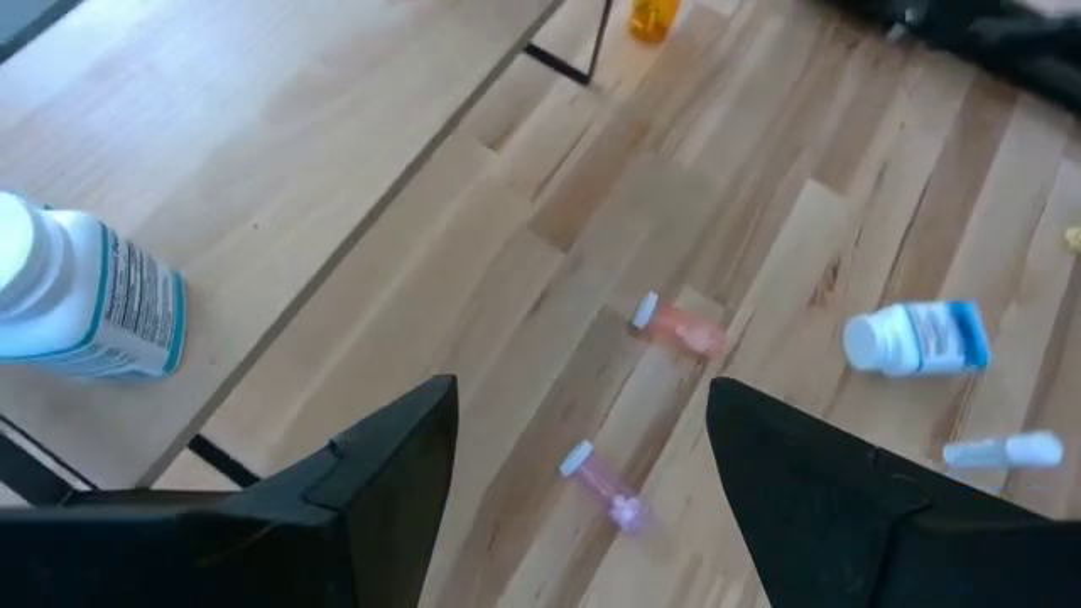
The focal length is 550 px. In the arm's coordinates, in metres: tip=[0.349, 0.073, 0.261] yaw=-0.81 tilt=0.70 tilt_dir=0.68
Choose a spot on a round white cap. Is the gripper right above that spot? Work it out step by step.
Round white cap: pixel (583, 448)
Where the gripper would land: (534, 476)
Error right in the image ≈ 0.034 m
Error up in the image ≈ 0.019 m
Image right, in the arm's axes = (cos(yaw), sin(yaw)) = (cos(-0.81), sin(-0.81)) = (0.689, -0.724)
Image up, in the arm's axes = (-sin(yaw), cos(yaw)) = (0.724, 0.689)
Move = error right · image right + error up · image up = 0.034 · (0.689, -0.724) + 0.019 · (0.724, 0.689) = (0.037, -0.012) m
New position = tip + move = (0.349, 0.073) + (0.037, -0.012) = (0.386, 0.061) m
Distance to move = √(0.037² + (-0.012)²) = 0.039 m
Lined up (within 0.02 m)? 0.039 ≥ 0.02, so no
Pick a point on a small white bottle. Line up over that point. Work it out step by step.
Small white bottle: pixel (921, 338)
Where the gripper would land: (534, 476)
Error right in the image ≈ 0.268 m
Error up in the image ≈ 0.089 m
Image right, in the arm's axes = (cos(yaw), sin(yaw)) = (cos(-0.81), sin(-0.81)) = (0.689, -0.724)
Image up, in the arm's axes = (-sin(yaw), cos(yaw)) = (0.724, 0.689)
Move = error right · image right + error up · image up = 0.268 · (0.689, -0.724) + 0.089 · (0.724, 0.689) = (0.249, -0.133) m
New position = tip + move = (0.349, 0.073) + (0.249, -0.133) = (0.598, -0.060) m
Distance to move = √(0.249² + (-0.133)²) = 0.282 m
Already lined up (within 0.02 m)? 0.282 ≥ 0.02, so no
